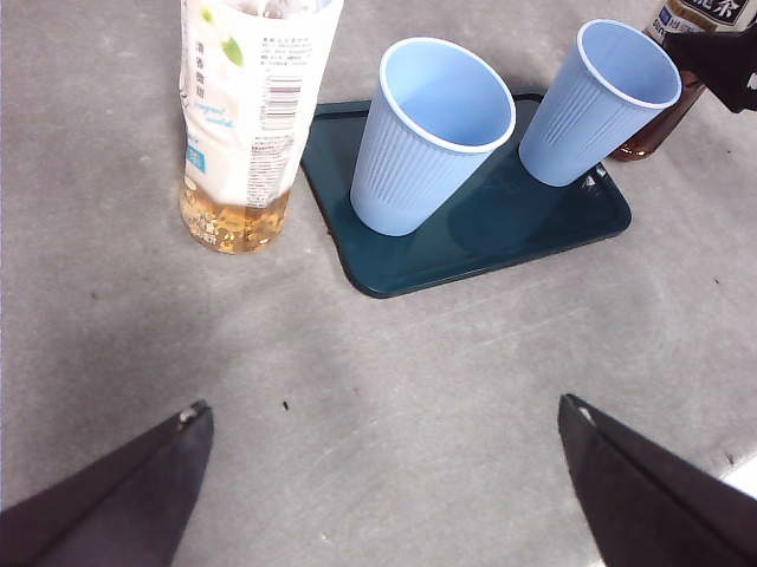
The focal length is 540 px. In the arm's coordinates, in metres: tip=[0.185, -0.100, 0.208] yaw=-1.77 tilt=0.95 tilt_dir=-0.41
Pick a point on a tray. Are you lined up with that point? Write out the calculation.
Tray: at (505, 219)
Going straight down, the gripper lands at: (286, 535)
Gap right in the image ≈ 0.153 m
Gap up in the image ≈ 0.238 m
Image right, in the arm's axes = (cos(yaw), sin(yaw)) = (cos(-1.77), sin(-1.77)) = (-0.198, -0.980)
Image up, in the arm's axes = (-sin(yaw), cos(yaw)) = (0.980, -0.198)
Move = gap right × image right + gap up × image up = 0.153 × (-0.198, -0.980) + 0.238 × (0.980, -0.198) = (0.203, -0.197) m
New position = tip + move = (0.185, -0.100) + (0.203, -0.197) = (0.388, -0.297) m
Length of the move = √(0.203² + (-0.197)²) = 0.283 m
Lined up (within 0.02 m)? 0.283 ≥ 0.02, so no
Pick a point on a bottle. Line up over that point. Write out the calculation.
Bottle: at (253, 53)
Going straight down, the gripper lands at: (286, 535)
Gap right in the image ≈ -0.048 m
Gap up in the image ≈ 0.152 m
Image right, in the arm's axes = (cos(yaw), sin(yaw)) = (cos(-1.77), sin(-1.77)) = (-0.198, -0.980)
Image up, in the arm's axes = (-sin(yaw), cos(yaw)) = (0.980, -0.198)
Move = gap right × image right + gap up × image up = -0.048 × (-0.198, -0.980) + 0.152 × (0.980, -0.198) = (0.158, 0.017) m
New position = tip + move = (0.185, -0.100) + (0.158, 0.017) = (0.343, -0.083) m
Length of the move = √(0.158² + 0.017²) = 0.159 m
Already lined up (within 0.02 m)? 0.159 ≥ 0.02, so no
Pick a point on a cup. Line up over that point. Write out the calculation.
Cup: at (442, 109)
Going straight down, the gripper lands at: (286, 535)
Gap right in the image ≈ 0.067 m
Gap up in the image ≈ 0.244 m
Image right, in the arm's axes = (cos(yaw), sin(yaw)) = (cos(-1.77), sin(-1.77)) = (-0.198, -0.980)
Image up, in the arm's axes = (-sin(yaw), cos(yaw)) = (0.980, -0.198)
Move = gap right × image right + gap up × image up = 0.067 × (-0.198, -0.980) + 0.244 × (0.980, -0.198) = (0.226, -0.114) m
New position = tip + move = (0.185, -0.100) + (0.226, -0.114) = (0.411, -0.214) m
Length of the move = √(0.226² + (-0.114)²) = 0.253 m
Already lined up (within 0.02 m)? 0.253 ≥ 0.02, so no
